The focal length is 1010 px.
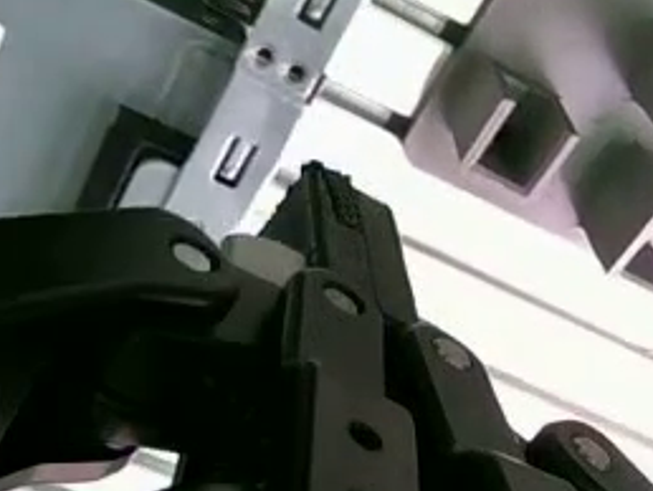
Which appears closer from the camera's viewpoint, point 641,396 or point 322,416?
point 322,416

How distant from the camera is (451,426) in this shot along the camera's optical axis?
0.113 meters

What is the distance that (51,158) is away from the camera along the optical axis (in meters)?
0.218

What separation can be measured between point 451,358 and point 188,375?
3.5 cm

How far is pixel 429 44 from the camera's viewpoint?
0.371m

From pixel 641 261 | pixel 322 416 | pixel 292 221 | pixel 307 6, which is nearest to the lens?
pixel 322 416

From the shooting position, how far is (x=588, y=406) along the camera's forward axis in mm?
453

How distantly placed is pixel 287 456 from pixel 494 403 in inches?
1.67

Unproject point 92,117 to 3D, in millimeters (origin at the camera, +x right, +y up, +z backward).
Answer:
(-50, 27, -214)

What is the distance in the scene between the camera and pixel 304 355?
0.349 ft

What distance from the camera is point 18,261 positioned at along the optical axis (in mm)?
101

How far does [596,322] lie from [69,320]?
358mm

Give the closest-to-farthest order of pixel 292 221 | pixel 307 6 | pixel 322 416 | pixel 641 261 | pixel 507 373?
pixel 322 416, pixel 292 221, pixel 307 6, pixel 641 261, pixel 507 373

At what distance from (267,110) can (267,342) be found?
91 mm

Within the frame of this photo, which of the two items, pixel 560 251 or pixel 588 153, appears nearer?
pixel 588 153

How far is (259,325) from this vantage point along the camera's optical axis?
0.121m

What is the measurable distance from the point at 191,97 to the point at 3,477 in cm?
12.1

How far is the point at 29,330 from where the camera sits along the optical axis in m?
0.098

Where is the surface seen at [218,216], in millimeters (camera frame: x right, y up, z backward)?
(-23, 6, -211)

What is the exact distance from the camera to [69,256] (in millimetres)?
106

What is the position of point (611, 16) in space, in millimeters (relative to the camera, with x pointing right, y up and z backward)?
(99, 80, -362)

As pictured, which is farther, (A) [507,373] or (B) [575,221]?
(A) [507,373]
